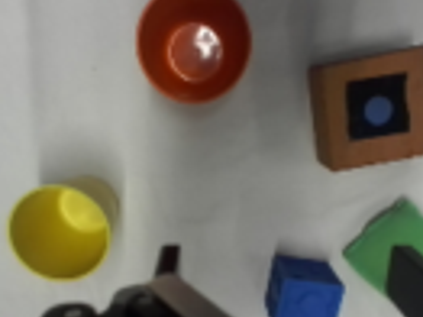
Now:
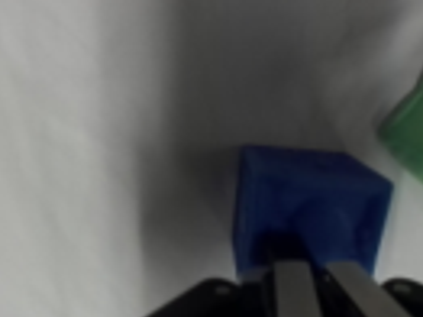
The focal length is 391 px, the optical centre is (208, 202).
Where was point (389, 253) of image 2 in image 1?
[348, 313]
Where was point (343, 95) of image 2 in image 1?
[326, 235]
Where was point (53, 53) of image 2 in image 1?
[188, 210]
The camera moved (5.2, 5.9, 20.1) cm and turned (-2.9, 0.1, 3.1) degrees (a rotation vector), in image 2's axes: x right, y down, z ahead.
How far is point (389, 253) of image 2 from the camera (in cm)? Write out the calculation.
In image 1: (348, 313)
Lens distortion: small
Corrected for the turn = (348, 313) rotated by (2.9, -0.1, -3.1) degrees = (351, 284)
Shift in x = 351 - 389 = -38 px
Pixels from centre = 351 - 208 = 143 px
Depth = (focal length × move right - pixels from centre × move ahead) / shift = (391 × 5.2 - 143 × 20.1) / (-38) = (2033.2 - 2874.3) / (-38) = -841.1 / (-38) = 22.1 cm
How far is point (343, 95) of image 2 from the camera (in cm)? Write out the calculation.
In image 1: (326, 235)
Lens distortion: small
Corrected for the turn = (326, 235) rotated by (2.9, -0.1, -3.1) degrees = (326, 209)
Shift in y = 209 - 95 = 114 px
Pixels from centre = 209 - 202 = 7 px
Depth = (focal length × move down - pixels from centre × move ahead) / shift = (391 × 5.9 - 7 × 20.1) / 114 = (2306.9 - 140.7) / 114 = 2166.2 / 114 = 19.0 cm
